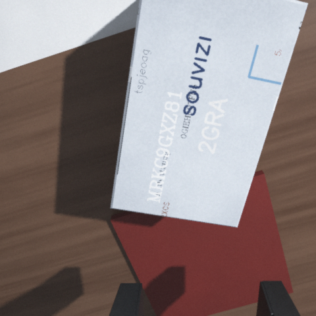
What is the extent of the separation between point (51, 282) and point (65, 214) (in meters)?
0.052

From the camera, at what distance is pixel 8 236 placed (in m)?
0.200

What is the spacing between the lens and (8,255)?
205mm

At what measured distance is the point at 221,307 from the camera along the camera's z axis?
0.211 metres

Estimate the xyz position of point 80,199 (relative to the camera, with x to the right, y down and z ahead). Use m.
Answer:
(-0.044, 0.024, 0.189)

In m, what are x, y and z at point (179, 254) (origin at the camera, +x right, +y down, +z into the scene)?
(0.013, 0.059, 0.196)

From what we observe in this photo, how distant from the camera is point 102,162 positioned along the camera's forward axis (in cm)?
18.0

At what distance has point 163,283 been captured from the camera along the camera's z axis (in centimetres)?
20.5

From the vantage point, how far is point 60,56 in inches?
6.27

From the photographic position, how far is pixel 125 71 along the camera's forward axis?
16.1 centimetres

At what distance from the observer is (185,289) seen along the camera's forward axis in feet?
0.677

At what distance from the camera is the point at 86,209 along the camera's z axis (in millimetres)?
191

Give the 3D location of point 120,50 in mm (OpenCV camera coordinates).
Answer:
(-18, -52, 157)
